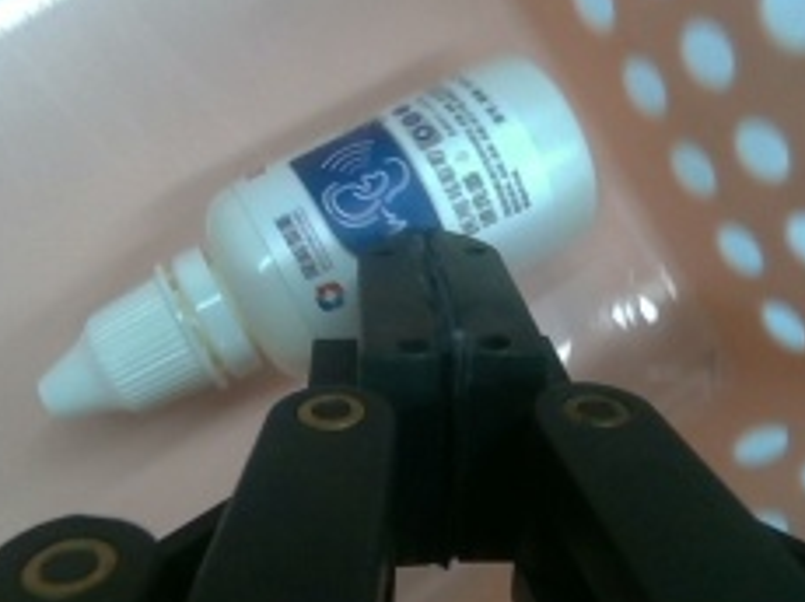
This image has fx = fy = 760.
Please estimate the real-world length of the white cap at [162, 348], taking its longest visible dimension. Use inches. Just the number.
1.3
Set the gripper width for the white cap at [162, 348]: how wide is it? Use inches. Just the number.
0.6
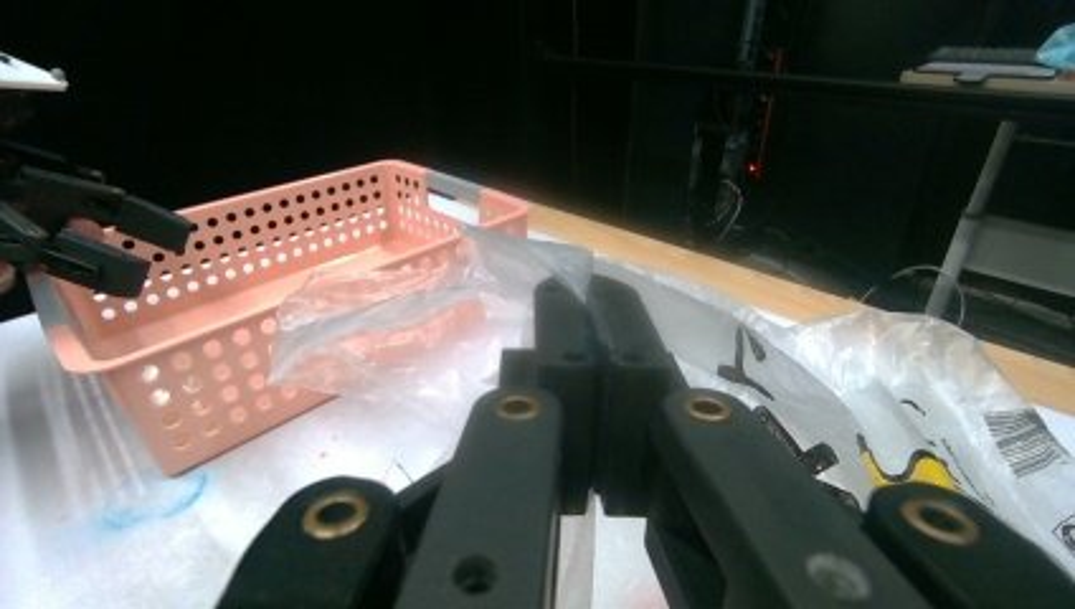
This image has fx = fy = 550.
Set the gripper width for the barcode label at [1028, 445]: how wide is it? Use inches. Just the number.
0.9
